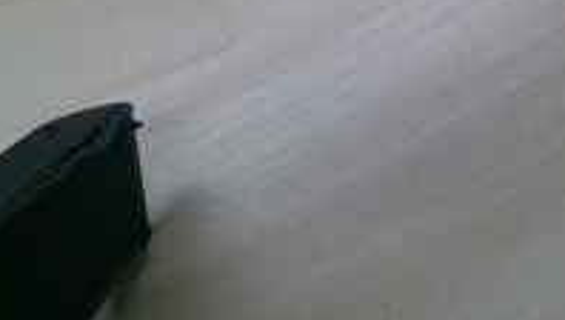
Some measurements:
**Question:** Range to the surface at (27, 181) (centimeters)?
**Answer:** 7.4 cm

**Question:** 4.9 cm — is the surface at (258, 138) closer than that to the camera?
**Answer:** No

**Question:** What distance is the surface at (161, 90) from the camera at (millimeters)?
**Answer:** 113 mm

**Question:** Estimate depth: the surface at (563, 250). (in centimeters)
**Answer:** 9.2 cm

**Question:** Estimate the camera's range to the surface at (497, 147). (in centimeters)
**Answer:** 10.0 cm

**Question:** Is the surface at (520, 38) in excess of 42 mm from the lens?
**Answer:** Yes

